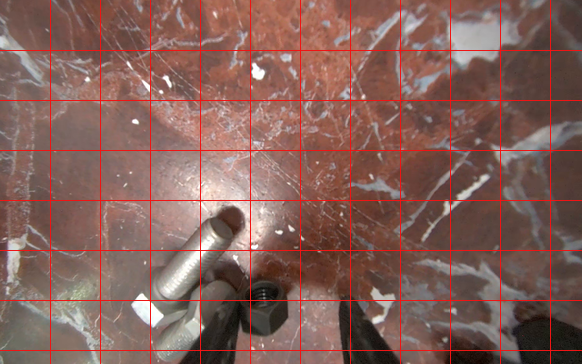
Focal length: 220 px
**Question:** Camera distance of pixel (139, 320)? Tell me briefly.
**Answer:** Pixel (139, 320) sits about 0.130 m away.

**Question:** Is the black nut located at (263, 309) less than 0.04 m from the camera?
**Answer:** No.

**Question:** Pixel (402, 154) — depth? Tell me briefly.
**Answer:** Depth: 0.085 m.

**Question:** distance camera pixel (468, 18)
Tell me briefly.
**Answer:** About 0.073 m.

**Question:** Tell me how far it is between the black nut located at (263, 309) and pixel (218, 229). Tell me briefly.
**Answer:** About 0.036 m.

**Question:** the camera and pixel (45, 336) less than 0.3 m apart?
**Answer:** Yes.

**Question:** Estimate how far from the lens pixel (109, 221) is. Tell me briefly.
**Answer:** It's about 0.119 m away.

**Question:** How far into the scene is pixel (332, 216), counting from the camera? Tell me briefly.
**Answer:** Depth: 0.096 m.

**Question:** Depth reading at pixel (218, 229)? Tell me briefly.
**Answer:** Approximately 0.096 m.

